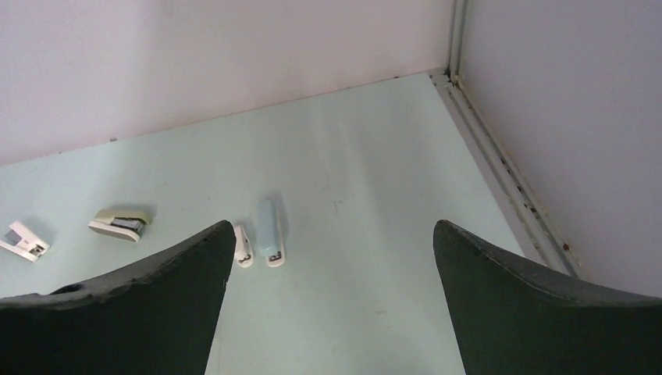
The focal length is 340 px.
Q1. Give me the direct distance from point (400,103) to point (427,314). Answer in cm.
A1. About 42.4 cm, straight-line.

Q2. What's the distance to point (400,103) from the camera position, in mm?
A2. I'd estimate 687 mm.

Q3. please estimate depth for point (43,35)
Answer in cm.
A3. It's roughly 59.9 cm from the lens.

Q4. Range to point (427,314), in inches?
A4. About 16.8 in from the camera.

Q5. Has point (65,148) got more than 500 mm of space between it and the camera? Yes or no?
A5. yes

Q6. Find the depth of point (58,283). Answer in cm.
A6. It's about 55.2 cm away.

